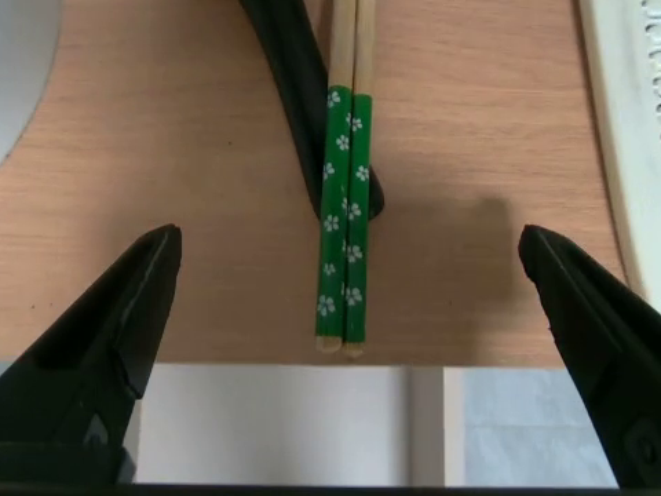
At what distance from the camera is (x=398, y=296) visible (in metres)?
0.18

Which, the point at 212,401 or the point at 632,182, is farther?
the point at 212,401

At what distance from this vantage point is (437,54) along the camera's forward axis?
0.20 m

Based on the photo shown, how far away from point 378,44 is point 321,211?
8.8 cm

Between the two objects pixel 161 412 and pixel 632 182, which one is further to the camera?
pixel 161 412

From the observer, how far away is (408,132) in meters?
0.19

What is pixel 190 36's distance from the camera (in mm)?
183

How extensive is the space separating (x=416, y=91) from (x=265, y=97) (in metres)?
0.07

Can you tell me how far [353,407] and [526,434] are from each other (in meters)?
0.56

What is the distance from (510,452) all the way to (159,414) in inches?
28.66

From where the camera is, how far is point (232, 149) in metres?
0.18

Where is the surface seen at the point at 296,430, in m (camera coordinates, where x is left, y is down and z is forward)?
(0.042, 0.224, 0.553)

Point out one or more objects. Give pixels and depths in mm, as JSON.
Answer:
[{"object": "white knife", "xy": [653, 164], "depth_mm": 189}, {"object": "chopsticks", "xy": [343, 207], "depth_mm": 161}, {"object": "bench", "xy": [460, 164], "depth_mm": 191}, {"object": "black spoon", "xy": [281, 83], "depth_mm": 173}]

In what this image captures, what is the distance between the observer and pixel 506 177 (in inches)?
7.54

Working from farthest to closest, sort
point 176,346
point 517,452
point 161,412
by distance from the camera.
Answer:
point 517,452 → point 161,412 → point 176,346

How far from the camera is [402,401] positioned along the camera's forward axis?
56.5 centimetres

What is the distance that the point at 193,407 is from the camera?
54.2 cm

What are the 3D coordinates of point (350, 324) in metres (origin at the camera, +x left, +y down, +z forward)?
(-0.007, 0.026, 0.155)
